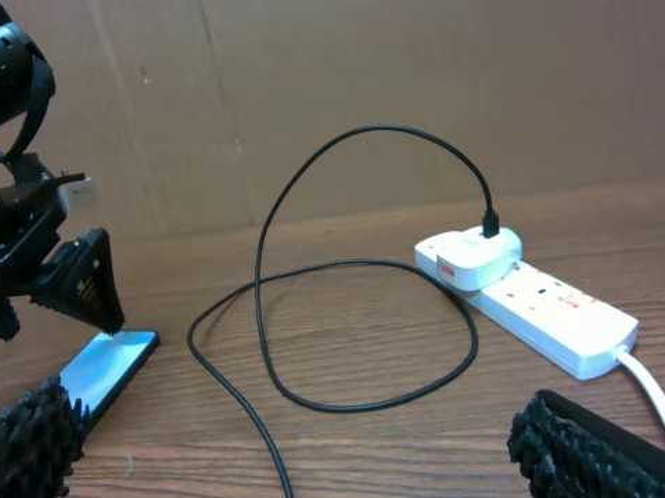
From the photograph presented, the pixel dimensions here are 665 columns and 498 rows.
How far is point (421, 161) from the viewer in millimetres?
593

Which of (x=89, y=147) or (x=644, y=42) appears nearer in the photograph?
(x=644, y=42)

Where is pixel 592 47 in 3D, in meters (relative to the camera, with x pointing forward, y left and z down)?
(0.520, -0.293, -0.228)

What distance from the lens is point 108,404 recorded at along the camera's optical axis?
0.363 m

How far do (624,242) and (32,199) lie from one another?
52.5 centimetres

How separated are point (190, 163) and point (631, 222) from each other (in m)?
0.538

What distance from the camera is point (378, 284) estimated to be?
46.2cm

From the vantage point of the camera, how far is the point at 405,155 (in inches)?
23.29

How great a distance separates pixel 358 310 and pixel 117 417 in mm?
225

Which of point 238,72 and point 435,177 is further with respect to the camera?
point 435,177

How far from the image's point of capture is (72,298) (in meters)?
0.286

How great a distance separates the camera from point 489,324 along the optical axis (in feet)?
1.252

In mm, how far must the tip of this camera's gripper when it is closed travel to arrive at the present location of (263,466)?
230

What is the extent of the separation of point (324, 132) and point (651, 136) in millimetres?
398

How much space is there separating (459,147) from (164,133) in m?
0.392

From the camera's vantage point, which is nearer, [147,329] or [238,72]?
[147,329]

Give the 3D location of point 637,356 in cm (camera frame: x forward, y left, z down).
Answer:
(32.8, -21.6, 7.6)

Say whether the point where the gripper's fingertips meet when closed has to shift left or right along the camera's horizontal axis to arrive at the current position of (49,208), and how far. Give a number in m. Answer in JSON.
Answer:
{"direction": "left", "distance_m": 0.192}

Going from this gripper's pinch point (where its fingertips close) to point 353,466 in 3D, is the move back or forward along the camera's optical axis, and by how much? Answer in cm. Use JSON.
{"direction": "forward", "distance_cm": 18.9}

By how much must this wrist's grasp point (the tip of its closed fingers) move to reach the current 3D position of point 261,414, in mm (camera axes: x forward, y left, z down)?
(238, 48, 89)

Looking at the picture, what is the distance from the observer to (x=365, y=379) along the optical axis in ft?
1.145

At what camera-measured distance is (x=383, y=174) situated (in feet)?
1.986

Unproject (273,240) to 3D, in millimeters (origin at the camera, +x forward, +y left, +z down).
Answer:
(598, 79, -12)

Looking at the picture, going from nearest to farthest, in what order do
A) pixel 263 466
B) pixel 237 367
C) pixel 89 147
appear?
pixel 263 466, pixel 237 367, pixel 89 147

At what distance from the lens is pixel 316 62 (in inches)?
21.56

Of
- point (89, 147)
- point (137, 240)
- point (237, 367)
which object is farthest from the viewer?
point (137, 240)

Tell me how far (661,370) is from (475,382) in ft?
0.398
